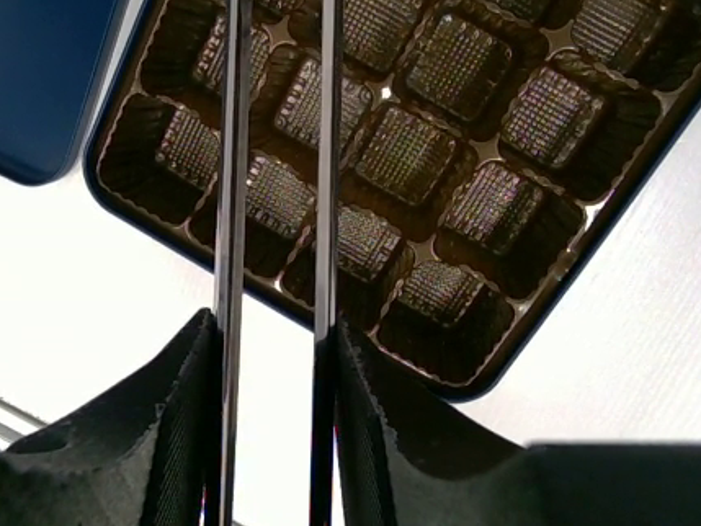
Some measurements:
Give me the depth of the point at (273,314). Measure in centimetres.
Approximately 31.0 centimetres.
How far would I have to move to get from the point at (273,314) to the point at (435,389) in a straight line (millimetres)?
93 millimetres
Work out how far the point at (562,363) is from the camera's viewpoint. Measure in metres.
0.301 metres.
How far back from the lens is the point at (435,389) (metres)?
Roughly 0.253 metres from the viewpoint.
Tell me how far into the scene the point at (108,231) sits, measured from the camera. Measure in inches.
About 12.1 inches.
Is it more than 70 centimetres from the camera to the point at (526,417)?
no
